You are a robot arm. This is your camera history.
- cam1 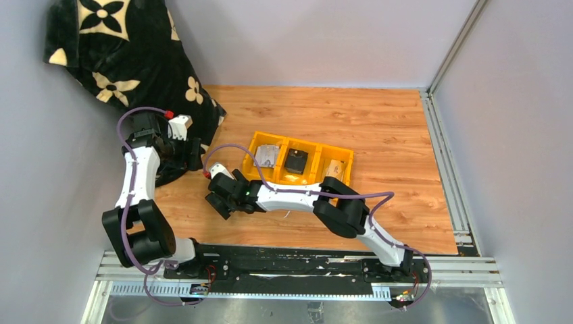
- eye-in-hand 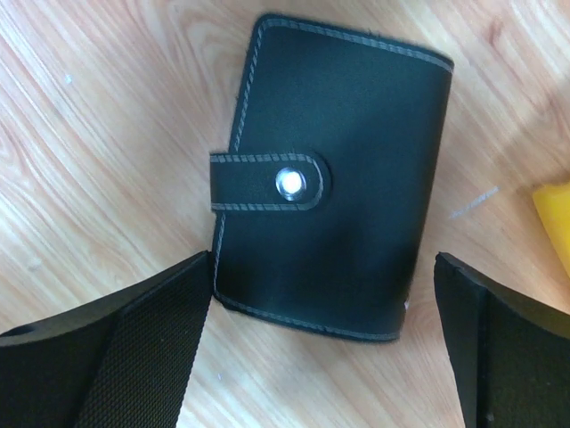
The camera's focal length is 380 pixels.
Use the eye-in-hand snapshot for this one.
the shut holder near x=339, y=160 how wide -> 3.1in
